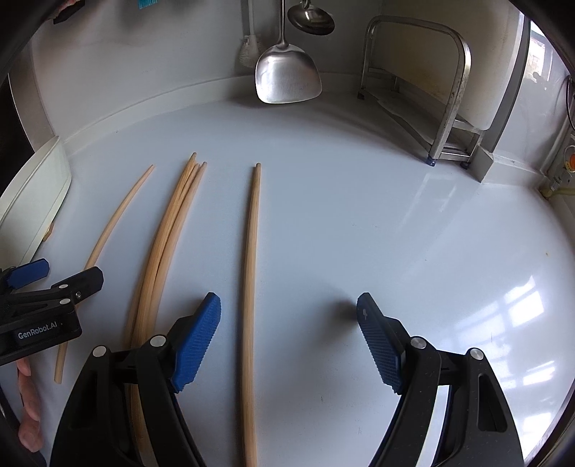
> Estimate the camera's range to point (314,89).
26.2 centimeters
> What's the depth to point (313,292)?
12.7 centimeters
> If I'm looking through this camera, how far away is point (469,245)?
14.3 centimeters
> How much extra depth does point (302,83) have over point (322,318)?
13.5 centimeters
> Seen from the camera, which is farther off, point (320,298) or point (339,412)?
Point (320,298)
